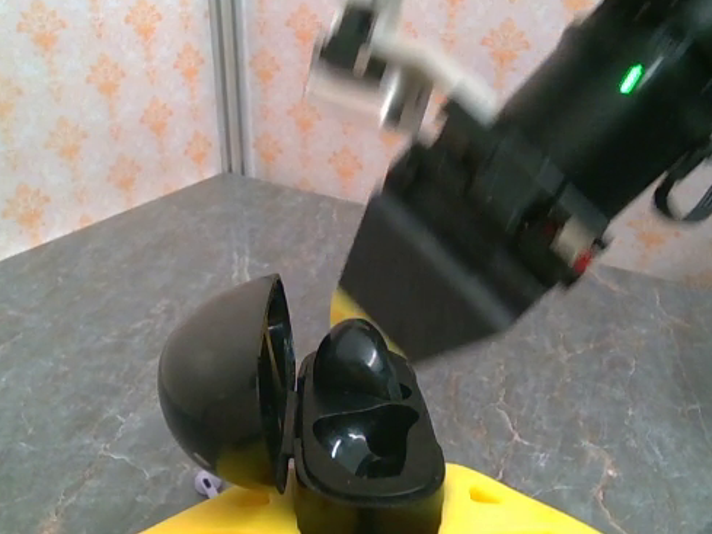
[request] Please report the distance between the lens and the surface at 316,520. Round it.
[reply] about 7 cm
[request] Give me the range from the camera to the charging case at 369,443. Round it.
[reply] about 8 cm
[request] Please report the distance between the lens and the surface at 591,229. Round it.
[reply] about 16 cm
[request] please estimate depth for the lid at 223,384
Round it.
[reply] about 7 cm
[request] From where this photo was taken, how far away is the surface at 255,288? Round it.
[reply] about 9 cm
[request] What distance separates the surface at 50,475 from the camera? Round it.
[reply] about 36 cm
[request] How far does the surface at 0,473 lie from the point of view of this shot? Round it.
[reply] about 36 cm
